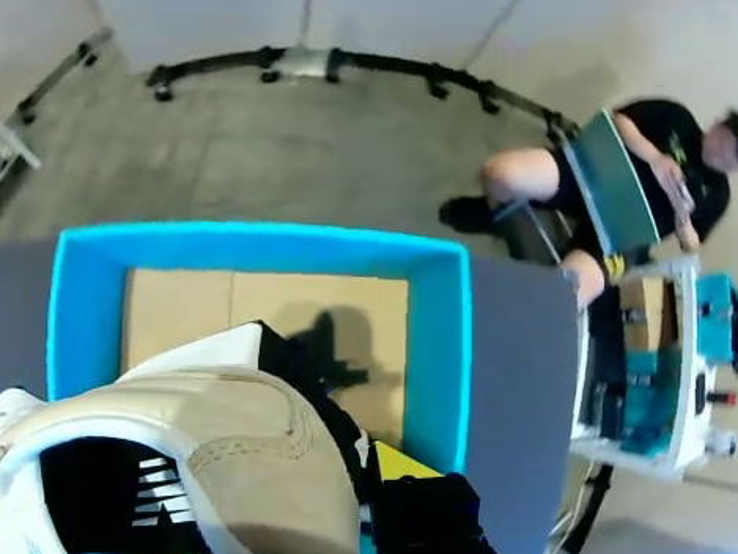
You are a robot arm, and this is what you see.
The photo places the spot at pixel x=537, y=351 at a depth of 17.8 inches.
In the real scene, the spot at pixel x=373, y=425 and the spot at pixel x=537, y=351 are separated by 10.8 inches, point to point.
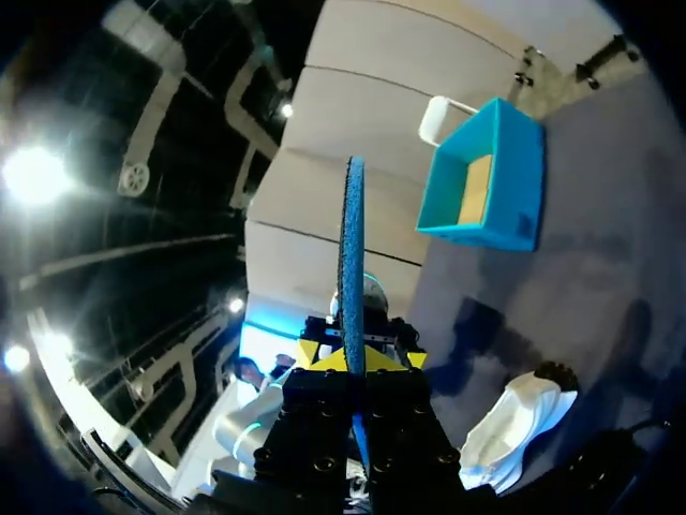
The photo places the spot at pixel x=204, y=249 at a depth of 150.5 inches.
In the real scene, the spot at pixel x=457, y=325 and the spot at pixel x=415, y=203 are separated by 56.2 inches, point to point.
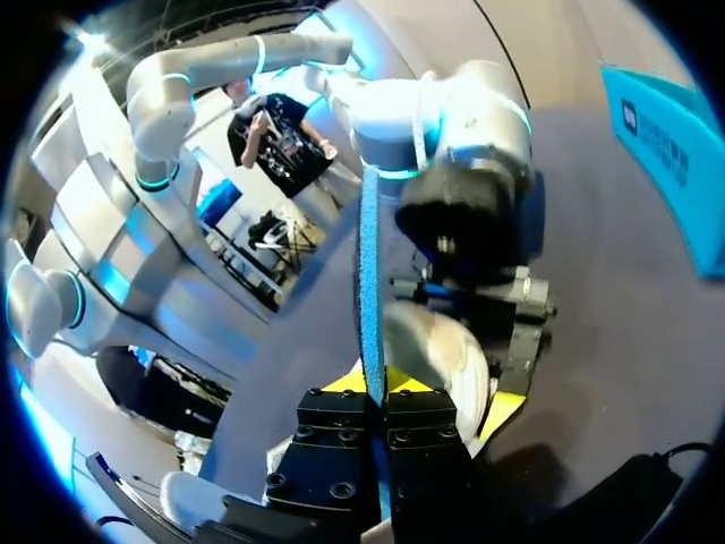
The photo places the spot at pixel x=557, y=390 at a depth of 5.1 inches.
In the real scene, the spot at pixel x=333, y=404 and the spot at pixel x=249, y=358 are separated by 27.4 inches, point to point.
